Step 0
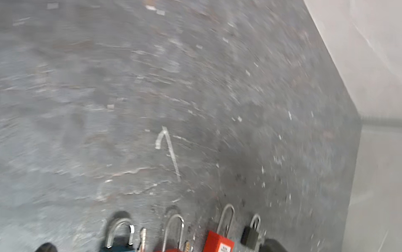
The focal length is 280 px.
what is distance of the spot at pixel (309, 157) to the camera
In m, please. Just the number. 0.662
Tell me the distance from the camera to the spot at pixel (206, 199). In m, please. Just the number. 0.399
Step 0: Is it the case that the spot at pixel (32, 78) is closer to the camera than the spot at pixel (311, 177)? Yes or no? yes
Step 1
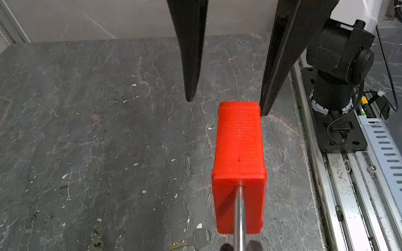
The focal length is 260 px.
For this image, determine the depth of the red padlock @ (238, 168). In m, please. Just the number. 0.092
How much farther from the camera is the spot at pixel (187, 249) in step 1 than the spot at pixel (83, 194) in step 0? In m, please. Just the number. 0.061
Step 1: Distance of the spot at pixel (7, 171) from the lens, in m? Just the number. 0.451
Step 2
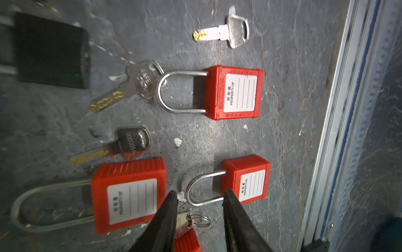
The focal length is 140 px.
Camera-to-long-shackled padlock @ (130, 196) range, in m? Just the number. 0.095
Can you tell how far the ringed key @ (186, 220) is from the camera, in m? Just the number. 0.141
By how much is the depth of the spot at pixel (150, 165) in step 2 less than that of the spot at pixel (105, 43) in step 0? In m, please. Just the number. 0.154
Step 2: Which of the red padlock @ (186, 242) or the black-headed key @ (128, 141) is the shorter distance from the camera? black-headed key
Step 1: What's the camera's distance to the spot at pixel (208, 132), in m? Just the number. 0.434
